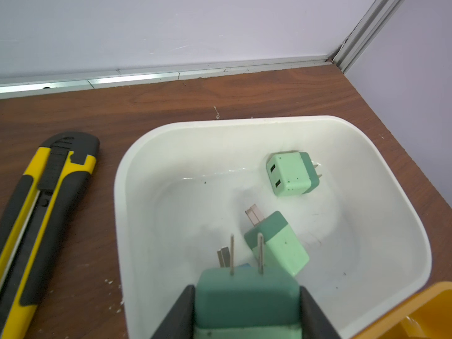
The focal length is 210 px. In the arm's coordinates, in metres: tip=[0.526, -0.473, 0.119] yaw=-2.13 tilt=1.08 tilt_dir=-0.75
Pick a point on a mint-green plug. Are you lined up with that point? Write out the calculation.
Mint-green plug: at (247, 305)
Spot straight below the gripper: (243, 290)
Gap right in the image ~ -0.007 m
Gap up in the image ~ -0.006 m
Image right, in the arm's axes = (cos(yaw), sin(yaw)) = (cos(-2.13), sin(-2.13)) = (-0.531, -0.848)
Image up, in the arm's axes = (-sin(yaw), cos(yaw)) = (0.848, -0.531)
Move = gap right * image right + gap up * image up = -0.007 * (-0.531, -0.848) + (-0.006) * (0.848, -0.531) = (-0.001, 0.009) m
Target = tip + move = (0.526, -0.473) + (-0.001, 0.009) = (0.525, -0.464) m
Length of the move = sqrt((-0.001)**2 + 0.009**2) = 0.009 m
Lined up (within 0.02 m)? 0.009 < 0.02, so yes
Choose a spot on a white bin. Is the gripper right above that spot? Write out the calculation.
White bin: at (138, 169)
Spot straight below the gripper: (243, 290)
Gap right in the image ~ -0.064 m
Gap up in the image ~ 0.070 m
Image right, in the arm's axes = (cos(yaw), sin(yaw)) = (cos(-2.13), sin(-2.13)) = (-0.531, -0.848)
Image up, in the arm's axes = (-sin(yaw), cos(yaw)) = (0.848, -0.531)
Move = gap right * image right + gap up * image up = -0.064 * (-0.531, -0.848) + 0.070 * (0.848, -0.531) = (0.093, 0.017) m
Target = tip + move = (0.526, -0.473) + (0.093, 0.017) = (0.619, -0.456) m
Length of the move = sqrt(0.093**2 + 0.017**2) = 0.095 m
Lined up (within 0.02 m)? 0.095 >= 0.02, so no
